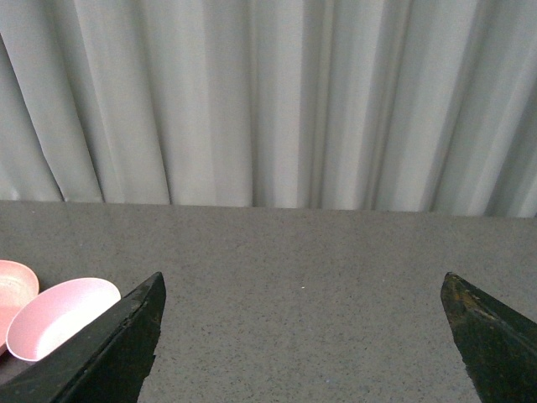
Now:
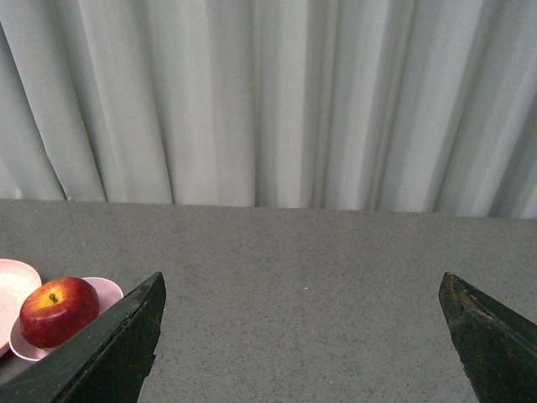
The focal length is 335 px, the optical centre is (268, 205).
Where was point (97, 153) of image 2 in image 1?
[94, 154]
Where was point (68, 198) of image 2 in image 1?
[65, 199]
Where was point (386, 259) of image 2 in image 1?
[383, 258]
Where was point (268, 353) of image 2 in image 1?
[265, 352]
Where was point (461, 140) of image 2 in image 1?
[456, 139]
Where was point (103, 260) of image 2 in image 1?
[101, 261]
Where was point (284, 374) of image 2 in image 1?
[280, 373]
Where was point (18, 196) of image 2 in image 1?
[15, 197]
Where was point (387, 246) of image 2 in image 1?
[383, 245]
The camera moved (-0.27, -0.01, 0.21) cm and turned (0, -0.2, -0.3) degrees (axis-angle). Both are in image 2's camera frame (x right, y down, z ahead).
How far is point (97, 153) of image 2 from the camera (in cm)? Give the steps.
Same point in image 1: (94, 154)
Lens distortion: small
With the camera's turn undone = (94, 154) rotated by (0, 0.2, 0.3) degrees = (96, 153)
Parallax in x = 96 − 97 = -1 px, too small to triangulate
Depth by eye ≈ 66.3 cm
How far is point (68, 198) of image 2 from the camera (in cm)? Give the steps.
Same point in image 1: (65, 199)
Lens distortion: small
With the camera's turn undone = (65, 199) rotated by (0, 0.2, 0.3) degrees = (67, 198)
Parallax in x = 67 − 68 = -1 px, too small to triangulate
Depth by eye ≈ 70.2 cm
